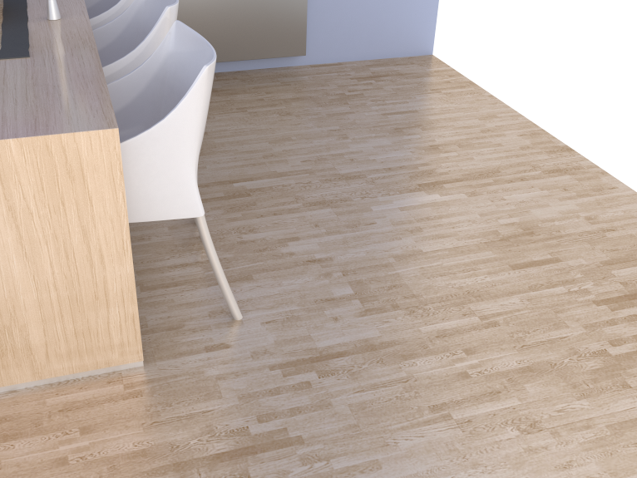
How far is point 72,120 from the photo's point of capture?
1.70 meters

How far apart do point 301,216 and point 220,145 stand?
0.72 m

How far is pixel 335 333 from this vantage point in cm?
221

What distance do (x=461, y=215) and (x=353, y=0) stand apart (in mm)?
1877

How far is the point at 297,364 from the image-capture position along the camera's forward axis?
208 centimetres

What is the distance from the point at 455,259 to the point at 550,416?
740 mm

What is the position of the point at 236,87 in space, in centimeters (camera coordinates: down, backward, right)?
(-81, -393, -44)

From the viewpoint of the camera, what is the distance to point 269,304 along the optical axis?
2.31 meters

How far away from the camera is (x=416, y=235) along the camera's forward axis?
8.86ft

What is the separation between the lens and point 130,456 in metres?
1.78

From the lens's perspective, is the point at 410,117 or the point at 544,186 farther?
the point at 410,117

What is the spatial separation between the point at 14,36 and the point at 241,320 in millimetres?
1114

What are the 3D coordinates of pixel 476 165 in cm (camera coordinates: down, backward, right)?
(-32, -321, 68)

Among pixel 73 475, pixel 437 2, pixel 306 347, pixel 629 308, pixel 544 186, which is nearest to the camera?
pixel 73 475

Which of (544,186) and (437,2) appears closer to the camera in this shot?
(544,186)

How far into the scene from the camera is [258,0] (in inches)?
154

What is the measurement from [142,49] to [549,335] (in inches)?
61.0

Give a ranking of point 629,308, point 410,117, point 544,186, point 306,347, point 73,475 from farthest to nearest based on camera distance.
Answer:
1. point 410,117
2. point 544,186
3. point 629,308
4. point 306,347
5. point 73,475

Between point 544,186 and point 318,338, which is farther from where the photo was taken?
point 544,186

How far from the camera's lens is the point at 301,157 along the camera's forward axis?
10.6 ft

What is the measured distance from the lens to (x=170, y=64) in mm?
2225

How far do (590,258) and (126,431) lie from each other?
1.67 metres

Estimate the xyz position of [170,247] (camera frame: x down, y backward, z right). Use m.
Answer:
(0.03, -2.57, -0.52)
